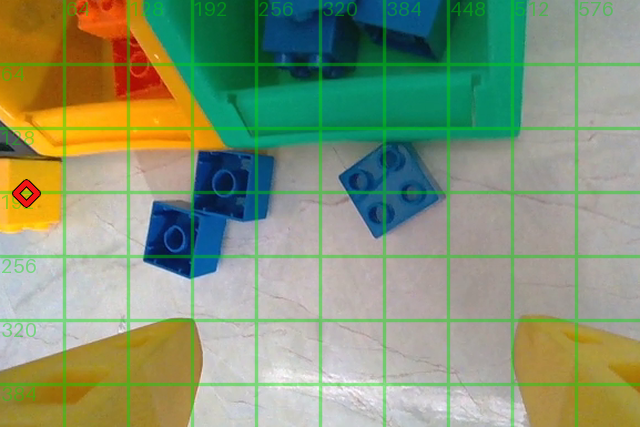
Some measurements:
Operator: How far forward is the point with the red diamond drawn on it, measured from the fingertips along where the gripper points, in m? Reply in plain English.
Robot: The point with the red diamond drawn on it: 0.153 meters.
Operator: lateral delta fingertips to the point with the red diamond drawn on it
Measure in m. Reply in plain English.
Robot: 0.190 meters left.
